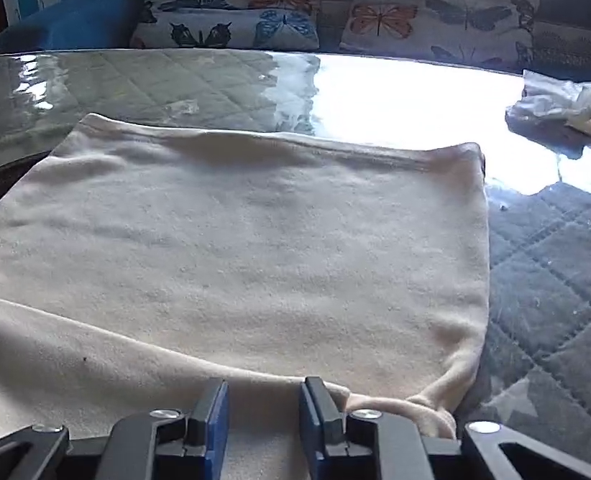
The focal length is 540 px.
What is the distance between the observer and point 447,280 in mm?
231

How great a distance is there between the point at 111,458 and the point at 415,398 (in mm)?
115

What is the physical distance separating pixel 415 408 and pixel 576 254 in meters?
0.163

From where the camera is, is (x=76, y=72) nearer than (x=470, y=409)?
No

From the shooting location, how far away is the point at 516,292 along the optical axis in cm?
23.6

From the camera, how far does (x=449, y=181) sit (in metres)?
0.298

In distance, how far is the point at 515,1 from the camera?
4.857ft

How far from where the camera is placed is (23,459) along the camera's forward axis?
72mm

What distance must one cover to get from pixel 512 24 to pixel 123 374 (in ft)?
5.511

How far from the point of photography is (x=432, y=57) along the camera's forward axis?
60.66 inches

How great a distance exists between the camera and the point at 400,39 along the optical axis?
5.124ft

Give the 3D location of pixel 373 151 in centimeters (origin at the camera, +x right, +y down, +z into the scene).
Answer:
(4.9, -5.5, 32.7)

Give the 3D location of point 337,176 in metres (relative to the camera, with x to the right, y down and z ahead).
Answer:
(0.025, -0.037, 0.310)

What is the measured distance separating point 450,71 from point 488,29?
1.231m

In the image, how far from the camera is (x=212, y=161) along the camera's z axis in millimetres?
339

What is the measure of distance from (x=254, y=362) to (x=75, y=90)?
1.238ft

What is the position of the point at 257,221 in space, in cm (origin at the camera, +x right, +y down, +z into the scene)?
(-2.0, -1.0, 28.1)

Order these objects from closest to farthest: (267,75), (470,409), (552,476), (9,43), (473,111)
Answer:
1. (552,476)
2. (470,409)
3. (473,111)
4. (267,75)
5. (9,43)

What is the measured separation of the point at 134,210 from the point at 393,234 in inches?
5.66

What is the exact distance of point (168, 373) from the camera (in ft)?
0.600

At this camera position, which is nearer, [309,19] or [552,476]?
[552,476]

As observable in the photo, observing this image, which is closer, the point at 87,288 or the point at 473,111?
the point at 87,288

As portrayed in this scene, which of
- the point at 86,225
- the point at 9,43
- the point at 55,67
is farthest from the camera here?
the point at 9,43
